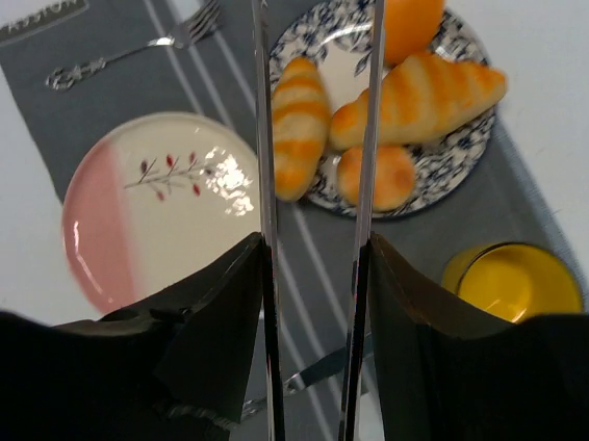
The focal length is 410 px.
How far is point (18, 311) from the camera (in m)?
0.404
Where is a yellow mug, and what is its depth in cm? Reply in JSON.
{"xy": [516, 282], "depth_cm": 36.1}
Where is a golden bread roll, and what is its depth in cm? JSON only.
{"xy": [433, 95], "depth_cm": 31.7}
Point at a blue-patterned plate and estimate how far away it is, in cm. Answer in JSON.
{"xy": [331, 34], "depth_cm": 39.6}
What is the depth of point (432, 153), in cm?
37.9
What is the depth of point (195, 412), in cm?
7.5
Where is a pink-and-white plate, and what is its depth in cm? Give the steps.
Position in the image: (162, 197)
Endpoints: (65, 246), (251, 150)
Apparent span = √((251 - 65)² + (246 - 150)²) = 209 px
Real span ≈ 20.5 cm
Depth = focal length · real span / apparent span = 410 · 20.5 / 209 = 40.2 cm
